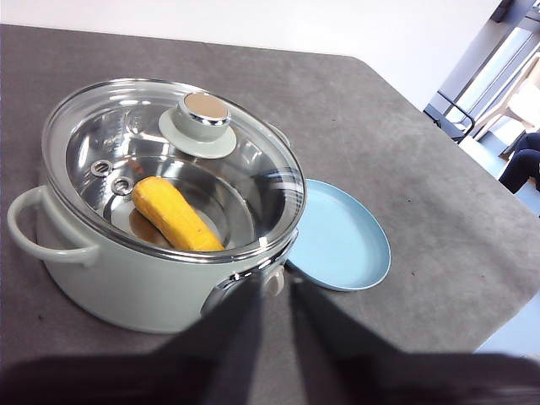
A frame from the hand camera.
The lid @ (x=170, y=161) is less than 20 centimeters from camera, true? No.
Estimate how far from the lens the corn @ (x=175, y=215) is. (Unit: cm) 37.4 centimeters.
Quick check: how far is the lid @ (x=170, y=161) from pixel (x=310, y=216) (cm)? 23.1 centimeters.
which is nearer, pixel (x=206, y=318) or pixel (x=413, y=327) Pixel (x=206, y=318).
